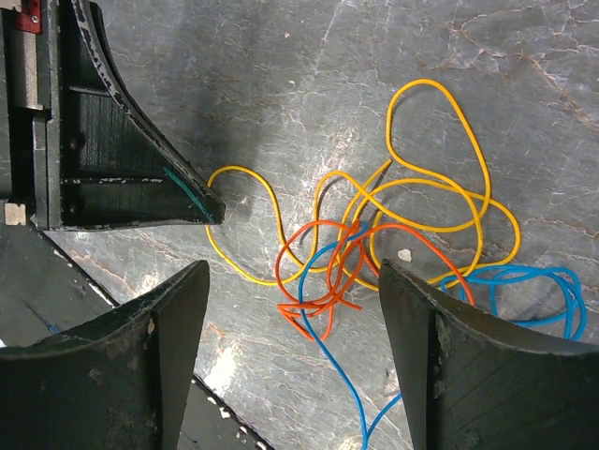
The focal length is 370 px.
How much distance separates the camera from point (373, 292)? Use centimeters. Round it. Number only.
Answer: 20
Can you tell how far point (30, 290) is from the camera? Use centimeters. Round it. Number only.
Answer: 31
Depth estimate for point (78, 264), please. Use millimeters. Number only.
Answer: 288
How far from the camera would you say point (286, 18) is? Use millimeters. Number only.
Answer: 201
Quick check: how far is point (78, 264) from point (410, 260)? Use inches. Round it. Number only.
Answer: 10
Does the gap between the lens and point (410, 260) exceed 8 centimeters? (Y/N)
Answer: Y
